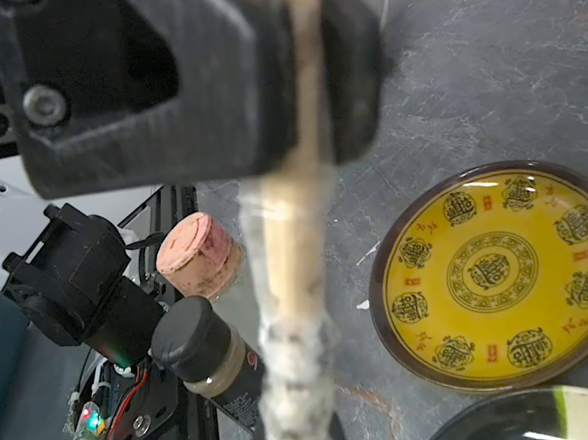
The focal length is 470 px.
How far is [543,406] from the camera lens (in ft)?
0.722

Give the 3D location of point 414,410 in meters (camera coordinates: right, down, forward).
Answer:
(0.067, 0.098, 0.274)

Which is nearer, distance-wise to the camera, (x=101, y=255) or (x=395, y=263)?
(x=395, y=263)

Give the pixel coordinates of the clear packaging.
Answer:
(295, 388)

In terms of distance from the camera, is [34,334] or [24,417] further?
[34,334]

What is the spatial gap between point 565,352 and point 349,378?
0.129 meters

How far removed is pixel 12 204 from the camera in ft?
1.218

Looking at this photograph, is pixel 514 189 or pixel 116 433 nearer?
pixel 514 189

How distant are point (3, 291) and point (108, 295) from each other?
81mm

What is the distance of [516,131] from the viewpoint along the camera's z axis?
1.158 feet

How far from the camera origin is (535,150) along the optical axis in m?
0.329

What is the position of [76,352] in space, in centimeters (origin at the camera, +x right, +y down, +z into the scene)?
(-24.6, 13.7, 55.2)

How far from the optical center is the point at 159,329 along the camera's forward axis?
0.277 m

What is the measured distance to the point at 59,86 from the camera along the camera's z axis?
8.5 cm

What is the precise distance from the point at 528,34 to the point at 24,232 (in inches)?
18.10

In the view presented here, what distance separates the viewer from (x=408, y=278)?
1.060 feet

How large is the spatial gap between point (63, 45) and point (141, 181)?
1.28 inches

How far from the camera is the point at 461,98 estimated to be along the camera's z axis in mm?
417
